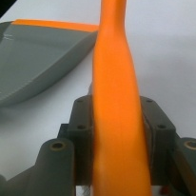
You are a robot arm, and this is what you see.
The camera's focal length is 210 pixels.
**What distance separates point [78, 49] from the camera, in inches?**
About 7.7 in.

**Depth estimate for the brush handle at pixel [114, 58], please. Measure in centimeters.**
Maybe 9.0 cm.

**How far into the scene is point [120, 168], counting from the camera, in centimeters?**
Its depth is about 7.3 cm.

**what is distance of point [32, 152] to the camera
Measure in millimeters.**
Estimated at 173 mm.

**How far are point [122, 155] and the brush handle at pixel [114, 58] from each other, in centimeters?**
I'd say 4.1 cm.

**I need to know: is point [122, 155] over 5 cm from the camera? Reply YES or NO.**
YES

